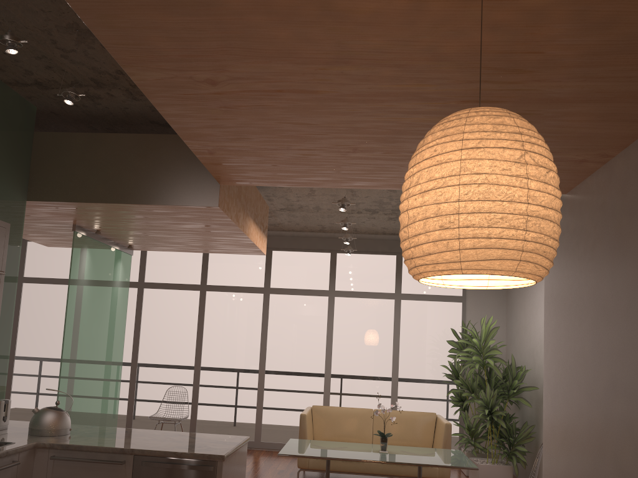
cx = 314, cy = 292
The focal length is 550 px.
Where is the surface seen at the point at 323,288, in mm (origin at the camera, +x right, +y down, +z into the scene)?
(125, -60, 8561)

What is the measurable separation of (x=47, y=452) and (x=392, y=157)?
2.84 meters

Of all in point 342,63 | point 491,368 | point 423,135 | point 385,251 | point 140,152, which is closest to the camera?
point 342,63

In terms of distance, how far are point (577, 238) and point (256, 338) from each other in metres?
5.62

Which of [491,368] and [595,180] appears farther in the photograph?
[491,368]

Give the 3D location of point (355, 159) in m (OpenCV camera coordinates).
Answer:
(0.26, -0.86, 3.53)

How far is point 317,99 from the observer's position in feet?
8.90

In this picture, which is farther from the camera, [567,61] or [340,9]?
[567,61]

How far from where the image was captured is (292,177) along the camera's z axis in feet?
13.1

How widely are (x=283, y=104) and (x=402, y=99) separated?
1.98 feet

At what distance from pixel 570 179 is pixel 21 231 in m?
4.09

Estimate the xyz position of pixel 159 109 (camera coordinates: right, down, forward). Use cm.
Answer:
(-83, -98, 293)

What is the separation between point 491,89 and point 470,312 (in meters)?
6.15

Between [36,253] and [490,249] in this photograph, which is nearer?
[490,249]

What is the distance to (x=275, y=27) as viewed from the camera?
213 centimetres

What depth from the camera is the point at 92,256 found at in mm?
5552

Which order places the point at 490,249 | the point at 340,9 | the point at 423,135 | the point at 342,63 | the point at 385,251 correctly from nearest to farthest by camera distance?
the point at 490,249 < the point at 340,9 < the point at 342,63 < the point at 423,135 < the point at 385,251

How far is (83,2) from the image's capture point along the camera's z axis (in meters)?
2.03

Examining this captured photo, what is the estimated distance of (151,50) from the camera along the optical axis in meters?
2.34

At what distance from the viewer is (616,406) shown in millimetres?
3099

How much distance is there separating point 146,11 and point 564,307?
130 inches

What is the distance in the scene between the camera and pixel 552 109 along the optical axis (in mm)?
2688

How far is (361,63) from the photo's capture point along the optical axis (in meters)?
2.36
